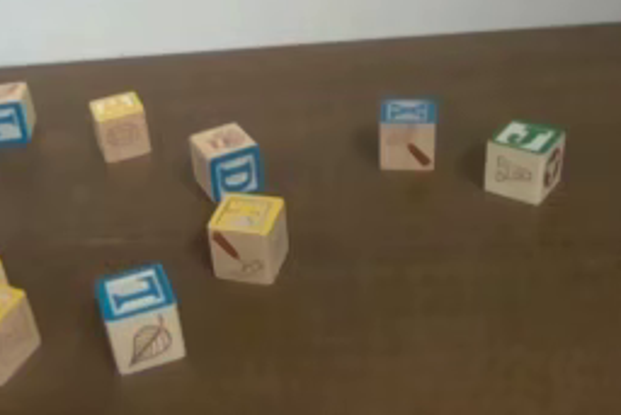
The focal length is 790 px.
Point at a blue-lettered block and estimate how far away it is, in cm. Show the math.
Pixel: (8, 115)
Opposite edges: (6, 83), (6, 144)
Size in pixels = 144 - 83 = 61 px
Actual size ≈ 4.2 cm
Depth = focal length × actual size / size in pixels = 790 × 4.2 / 61 = 54.4 cm
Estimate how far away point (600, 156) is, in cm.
44.4
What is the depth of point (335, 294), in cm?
36.9
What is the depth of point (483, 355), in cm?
32.6
